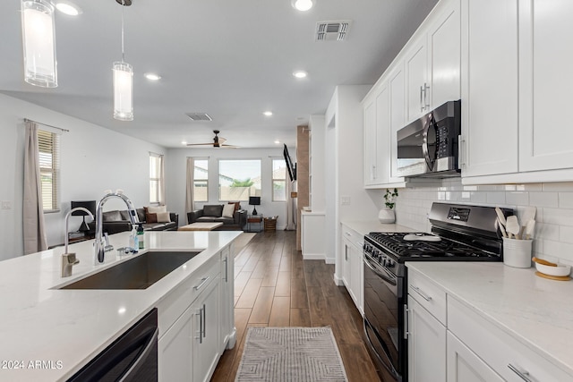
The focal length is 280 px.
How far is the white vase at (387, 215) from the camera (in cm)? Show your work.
Edge pixels: (378, 215), (395, 215)
True size ≈ 20.3 cm
Size in pixels = 395 - 378 = 17 px
Distance = focal length × true size / size in pixels = 280 × 20.3 / 17 = 334.4 cm
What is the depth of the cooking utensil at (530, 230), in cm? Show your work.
Edge pixels: (531, 219), (528, 238)
True size ≈ 10.1 cm
Size in pixels = √((531 - 528)² + (238 - 219)²) = 19 px
Distance = focal length × true size / size in pixels = 280 × 10.1 / 19 = 148.8 cm
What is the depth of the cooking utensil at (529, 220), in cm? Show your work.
Edge pixels: (529, 206), (527, 239)
True size ≈ 16.9 cm
Size in pixels = √((529 - 527)² + (239 - 206)²) = 33 px
Distance = focal length × true size / size in pixels = 280 × 16.9 / 33 = 143.4 cm
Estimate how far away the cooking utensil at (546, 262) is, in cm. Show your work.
Edge pixels: (532, 258), (557, 266)
True size ≈ 12.3 cm
Size in pixels = √((557 - 532)² + (266 - 258)²) = 26 px
Distance = focal length × true size / size in pixels = 280 × 12.3 / 26 = 132.5 cm
